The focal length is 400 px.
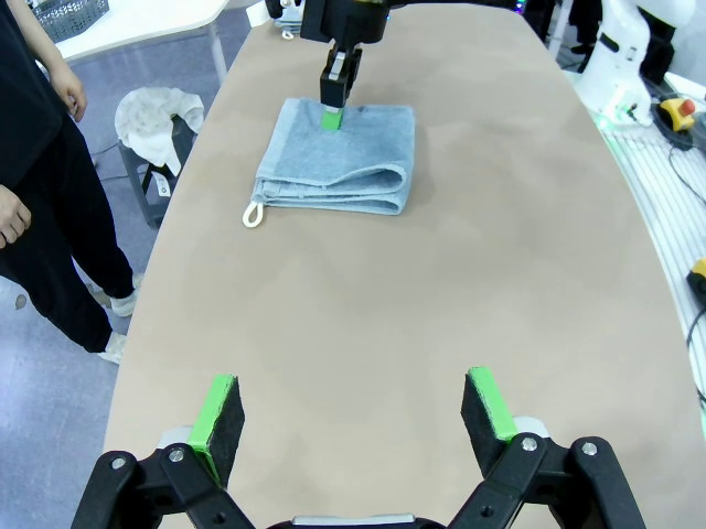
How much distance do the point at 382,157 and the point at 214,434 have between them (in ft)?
1.338

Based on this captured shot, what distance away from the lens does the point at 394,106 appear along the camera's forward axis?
509mm

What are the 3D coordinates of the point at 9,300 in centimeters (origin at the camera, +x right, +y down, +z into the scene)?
(-161.4, 13.2, 138.8)

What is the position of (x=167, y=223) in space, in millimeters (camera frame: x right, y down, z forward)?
(-214, -57, 431)

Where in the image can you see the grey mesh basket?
[70, 12]

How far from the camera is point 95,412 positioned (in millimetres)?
1153

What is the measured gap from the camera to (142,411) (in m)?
0.316

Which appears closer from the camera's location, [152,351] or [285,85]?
[152,351]

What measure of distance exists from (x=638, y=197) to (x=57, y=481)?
6.151 ft

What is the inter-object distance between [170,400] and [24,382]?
149.2cm

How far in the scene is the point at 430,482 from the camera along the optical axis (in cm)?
28.5

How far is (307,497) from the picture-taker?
0.920 feet

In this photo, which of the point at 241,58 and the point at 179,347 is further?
the point at 241,58

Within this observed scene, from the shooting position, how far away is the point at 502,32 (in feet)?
2.240

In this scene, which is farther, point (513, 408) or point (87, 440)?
point (87, 440)

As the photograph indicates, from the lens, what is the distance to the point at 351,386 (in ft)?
1.083

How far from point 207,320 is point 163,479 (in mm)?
295

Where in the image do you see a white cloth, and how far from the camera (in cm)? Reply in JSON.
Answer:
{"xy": [156, 116], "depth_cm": 121.1}

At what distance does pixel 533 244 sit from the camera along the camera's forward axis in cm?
40.3
